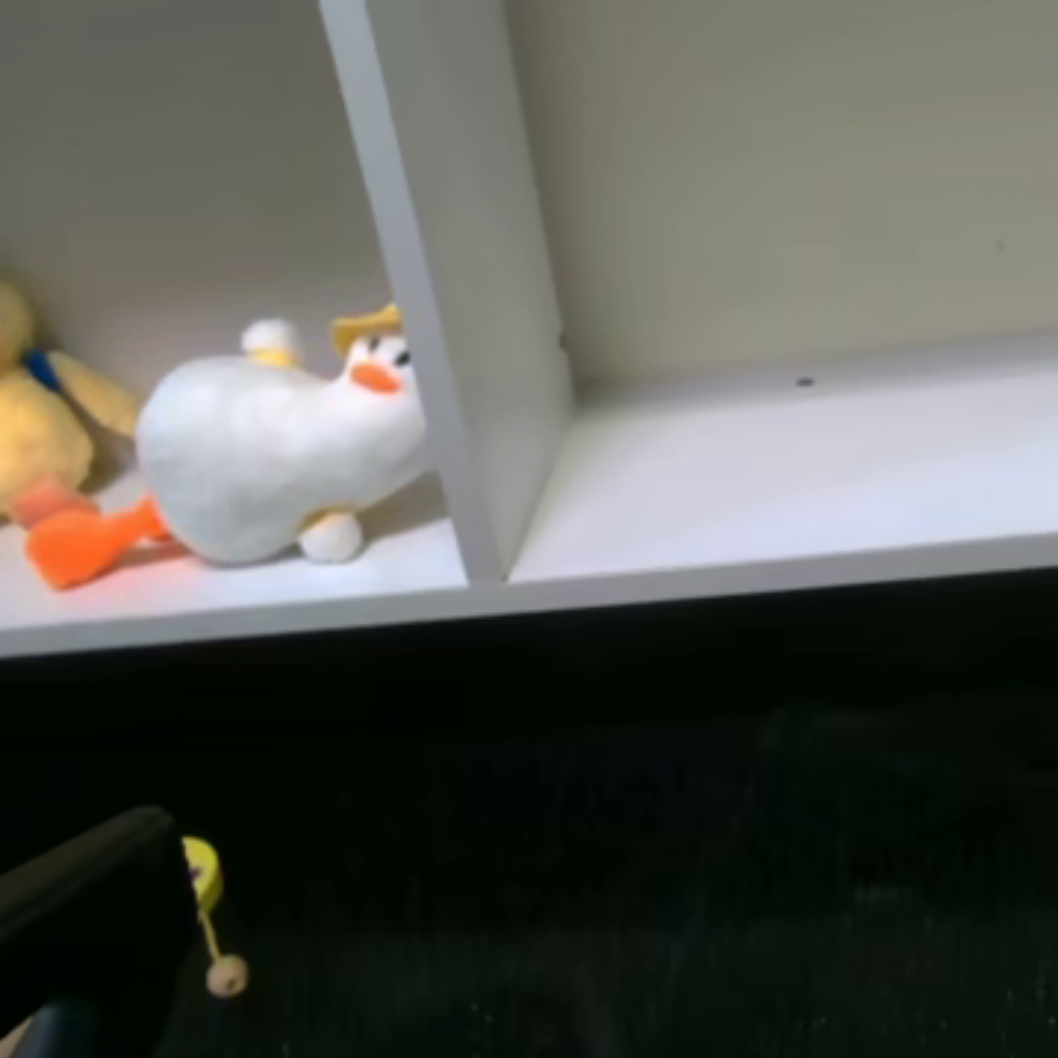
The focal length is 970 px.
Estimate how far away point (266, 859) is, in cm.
35.1
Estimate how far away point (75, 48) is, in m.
0.41
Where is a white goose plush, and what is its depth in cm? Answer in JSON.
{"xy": [278, 446], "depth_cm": 33.0}
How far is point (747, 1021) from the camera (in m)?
0.27
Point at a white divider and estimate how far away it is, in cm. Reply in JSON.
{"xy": [422, 48], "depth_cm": 28.6}
